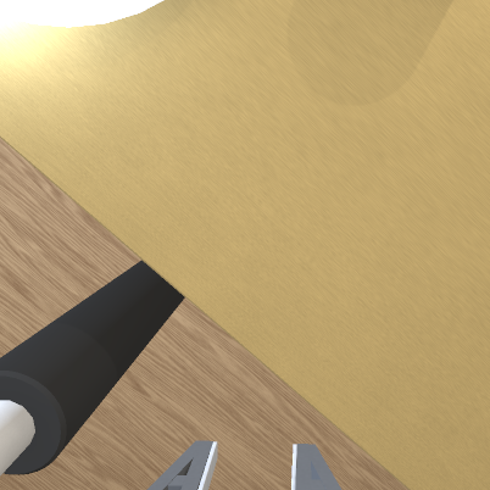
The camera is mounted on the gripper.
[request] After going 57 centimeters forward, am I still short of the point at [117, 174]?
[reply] no
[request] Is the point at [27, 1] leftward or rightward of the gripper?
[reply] left
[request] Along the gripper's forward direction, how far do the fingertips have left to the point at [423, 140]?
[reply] 24.9 centimeters
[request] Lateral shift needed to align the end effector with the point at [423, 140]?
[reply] right: 9.1 centimeters
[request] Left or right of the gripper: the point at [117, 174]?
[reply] left
